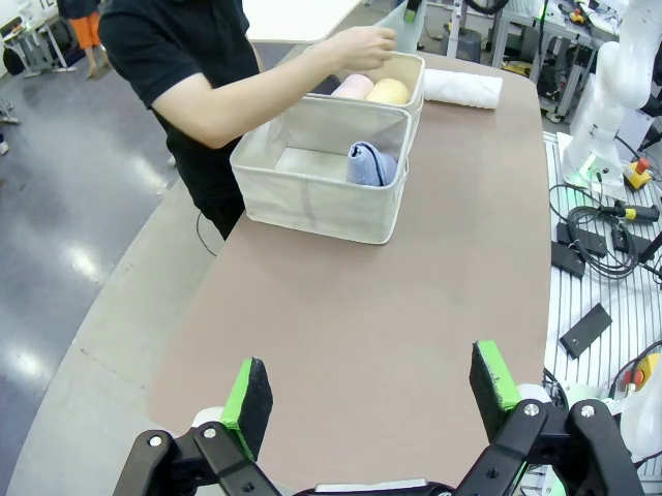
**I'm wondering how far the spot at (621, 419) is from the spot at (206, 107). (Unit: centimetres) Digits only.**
79.8

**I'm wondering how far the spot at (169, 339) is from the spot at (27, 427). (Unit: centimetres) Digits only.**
95.2

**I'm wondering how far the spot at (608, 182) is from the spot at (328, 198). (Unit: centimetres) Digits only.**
87.5

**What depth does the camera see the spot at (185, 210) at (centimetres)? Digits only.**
189.6

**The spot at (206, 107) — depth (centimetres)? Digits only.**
52.2

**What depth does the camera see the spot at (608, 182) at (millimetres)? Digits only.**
875

